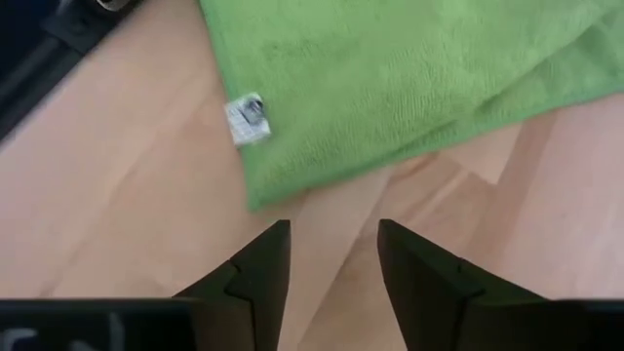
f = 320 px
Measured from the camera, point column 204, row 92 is 14.5 cm away.
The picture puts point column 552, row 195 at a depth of 15.0 cm.
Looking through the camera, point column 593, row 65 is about 17.0 cm away.
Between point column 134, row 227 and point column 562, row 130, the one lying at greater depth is point column 562, row 130.
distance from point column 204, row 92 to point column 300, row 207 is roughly 6.8 cm
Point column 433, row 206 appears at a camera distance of 14.3 cm.
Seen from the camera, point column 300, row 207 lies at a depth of 13.7 cm.
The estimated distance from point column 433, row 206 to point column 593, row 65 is 12.5 cm.
